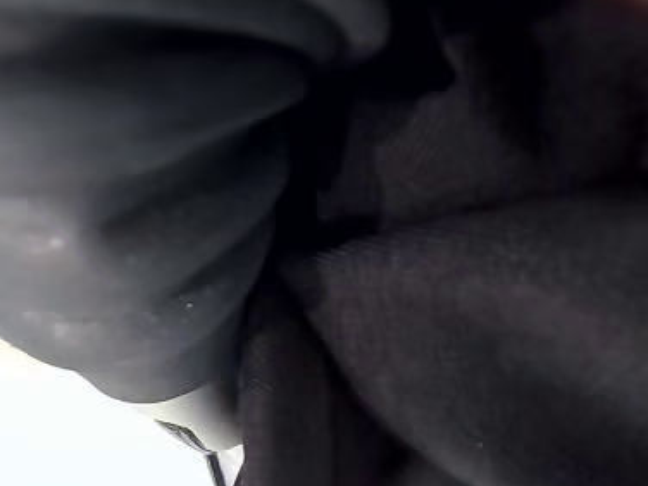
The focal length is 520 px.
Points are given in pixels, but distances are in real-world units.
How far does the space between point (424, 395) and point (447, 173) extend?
30 millimetres

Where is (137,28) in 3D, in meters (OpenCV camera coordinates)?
(-0.018, -0.021, 0.053)

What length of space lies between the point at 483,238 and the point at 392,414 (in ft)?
0.092

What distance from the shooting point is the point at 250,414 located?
7.3 centimetres

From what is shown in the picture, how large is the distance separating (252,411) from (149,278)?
0.025 meters

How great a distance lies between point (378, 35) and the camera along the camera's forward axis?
2.51 inches

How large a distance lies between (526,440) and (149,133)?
2.35 inches

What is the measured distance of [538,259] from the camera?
0.203 feet

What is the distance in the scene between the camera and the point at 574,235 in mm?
62

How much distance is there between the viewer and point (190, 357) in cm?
7.5

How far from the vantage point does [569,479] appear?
6.7 centimetres

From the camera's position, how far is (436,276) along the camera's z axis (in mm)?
67

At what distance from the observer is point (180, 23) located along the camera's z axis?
2.14 inches

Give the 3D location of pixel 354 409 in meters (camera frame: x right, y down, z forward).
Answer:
(0.004, 0.024, 0.074)

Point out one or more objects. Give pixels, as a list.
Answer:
- black cloth (566, 359)
